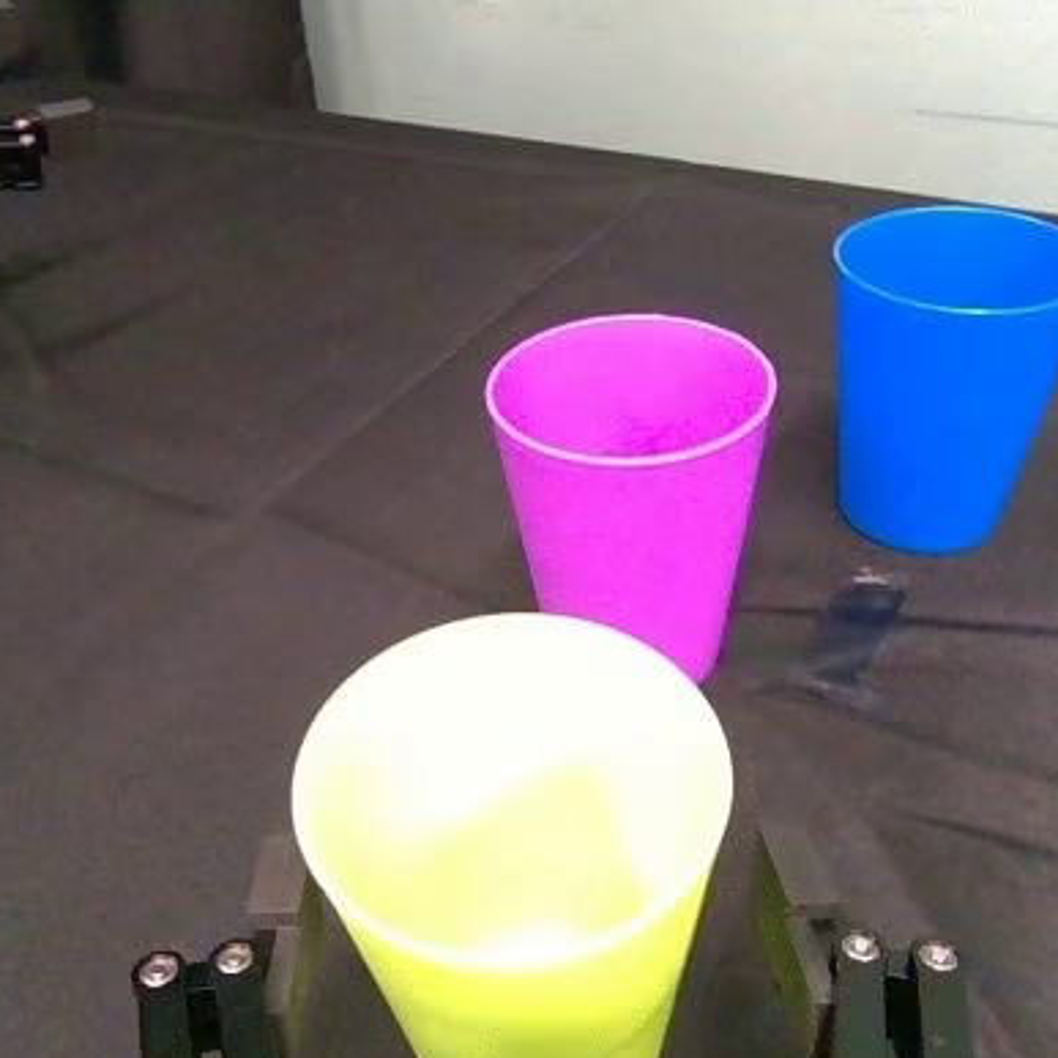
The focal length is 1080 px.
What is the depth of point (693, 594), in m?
0.25
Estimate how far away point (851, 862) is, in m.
0.23
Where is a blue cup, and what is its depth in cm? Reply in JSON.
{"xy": [914, 381], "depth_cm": 27.0}
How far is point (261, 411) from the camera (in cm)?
40.6
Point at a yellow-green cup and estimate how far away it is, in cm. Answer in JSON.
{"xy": [515, 783], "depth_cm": 17.7}
